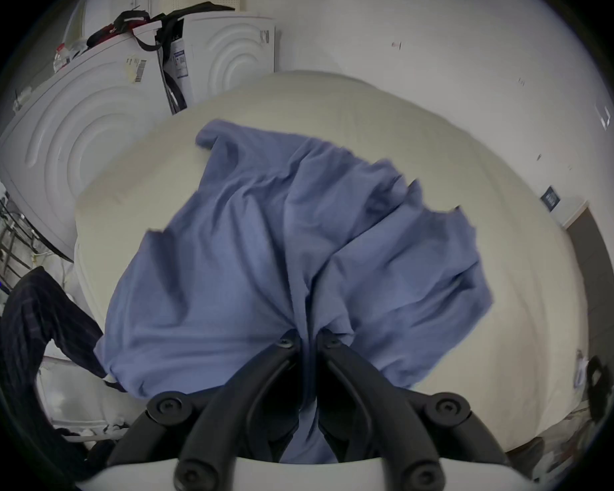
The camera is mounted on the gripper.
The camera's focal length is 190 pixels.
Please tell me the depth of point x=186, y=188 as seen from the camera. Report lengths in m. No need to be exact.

0.26 m

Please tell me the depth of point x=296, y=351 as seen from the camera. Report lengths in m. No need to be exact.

0.08 m

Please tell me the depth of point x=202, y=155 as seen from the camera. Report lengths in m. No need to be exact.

0.31 m

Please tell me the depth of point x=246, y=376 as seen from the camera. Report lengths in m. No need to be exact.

0.06 m

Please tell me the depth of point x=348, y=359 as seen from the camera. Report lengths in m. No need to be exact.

0.07 m

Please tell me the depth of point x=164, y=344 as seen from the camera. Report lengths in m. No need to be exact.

0.14 m

